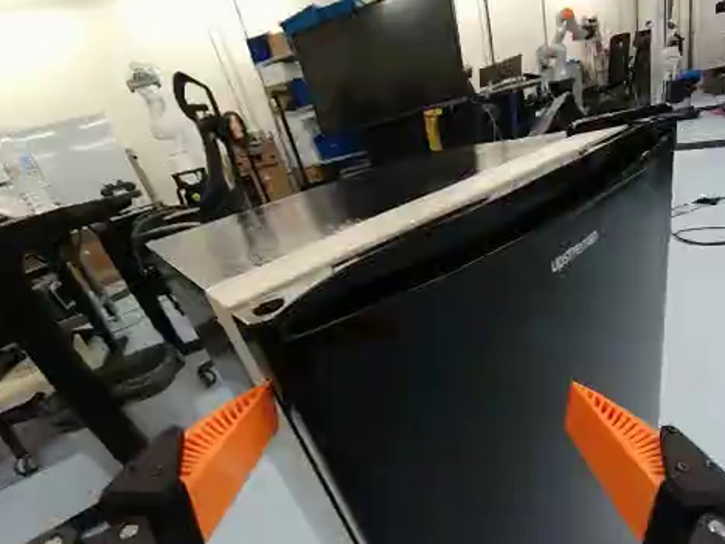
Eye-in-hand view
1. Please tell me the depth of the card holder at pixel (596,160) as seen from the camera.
Card holder not found.
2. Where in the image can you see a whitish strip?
(404,223)
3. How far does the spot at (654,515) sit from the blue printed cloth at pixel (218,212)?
No blue printed cloth visible.
